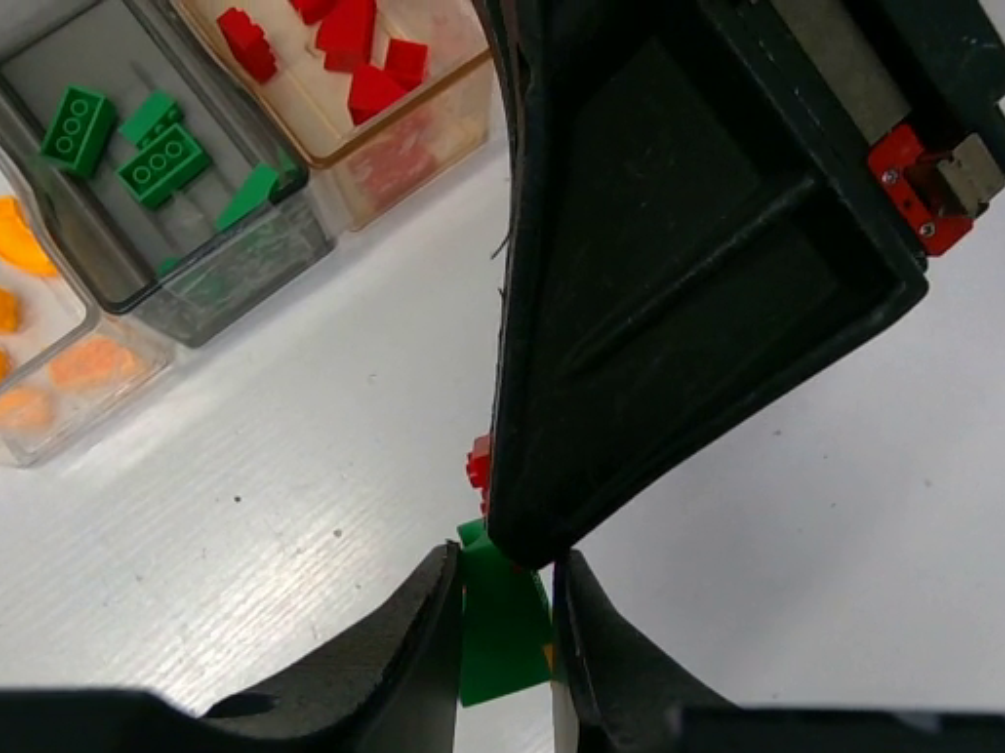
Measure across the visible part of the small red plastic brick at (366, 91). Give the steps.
Actual size ≈ 2.0 cm
Edge pixels: (348, 103), (391, 76)
Size in pixels = √((391 - 348)² + (103 - 76)²) = 51 px
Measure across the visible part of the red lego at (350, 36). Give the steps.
Actual size ≈ 2.3 cm
Edge pixels: (317, 36), (373, 36)
Size in pixels = 373 - 317 = 56 px
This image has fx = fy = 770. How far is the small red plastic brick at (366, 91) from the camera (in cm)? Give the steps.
Distance = focal length × actual size / size in pixels = 770 × 2.0 / 51 = 30.2 cm
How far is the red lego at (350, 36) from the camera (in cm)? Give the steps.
Distance = focal length × actual size / size in pixels = 770 × 2.3 / 56 = 31.6 cm
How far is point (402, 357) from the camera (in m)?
0.312
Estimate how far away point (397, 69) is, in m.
0.311
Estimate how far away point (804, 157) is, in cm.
10.5
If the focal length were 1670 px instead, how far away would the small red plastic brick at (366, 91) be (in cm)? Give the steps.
Distance = focal length × actual size / size in pixels = 1670 × 2.0 / 51 = 65.5 cm
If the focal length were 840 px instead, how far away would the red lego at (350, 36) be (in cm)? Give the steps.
Distance = focal length × actual size / size in pixels = 840 × 2.3 / 56 = 34.5 cm
